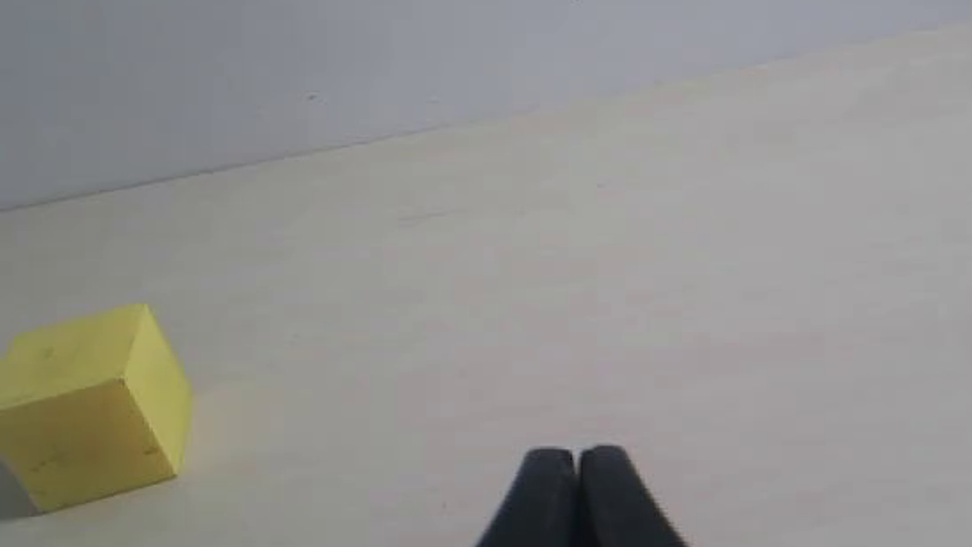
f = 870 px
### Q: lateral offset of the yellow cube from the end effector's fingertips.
Left by 195mm.

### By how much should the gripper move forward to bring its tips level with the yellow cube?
229mm.

